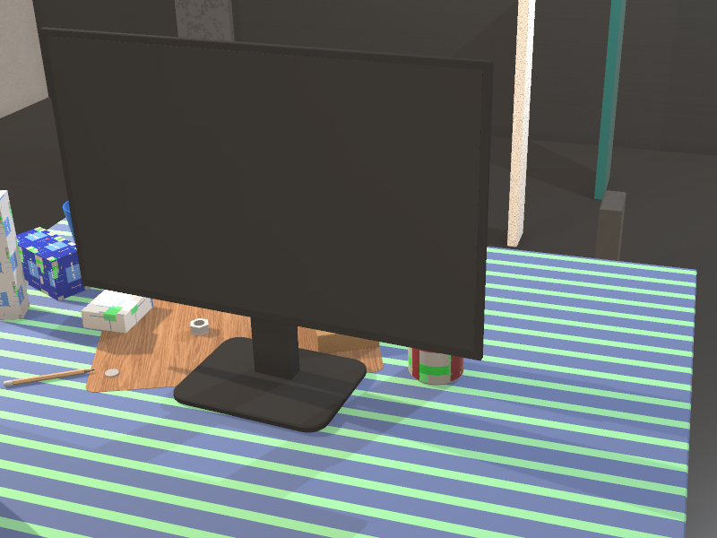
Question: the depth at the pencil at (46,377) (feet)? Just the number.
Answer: 4.3

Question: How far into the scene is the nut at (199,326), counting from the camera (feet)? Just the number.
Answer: 4.6

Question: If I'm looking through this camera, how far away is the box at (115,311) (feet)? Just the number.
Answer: 4.7

